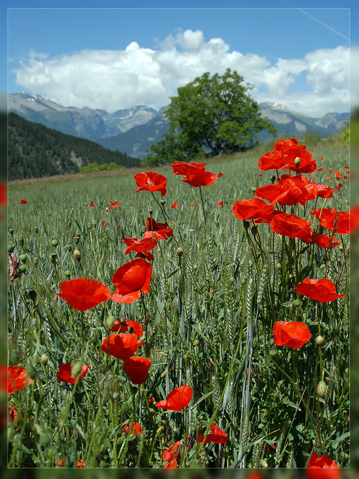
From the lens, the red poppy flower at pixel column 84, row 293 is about 51 centimeters away.
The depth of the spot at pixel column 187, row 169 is 54 centimeters.
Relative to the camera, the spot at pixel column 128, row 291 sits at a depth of 52 centimeters.
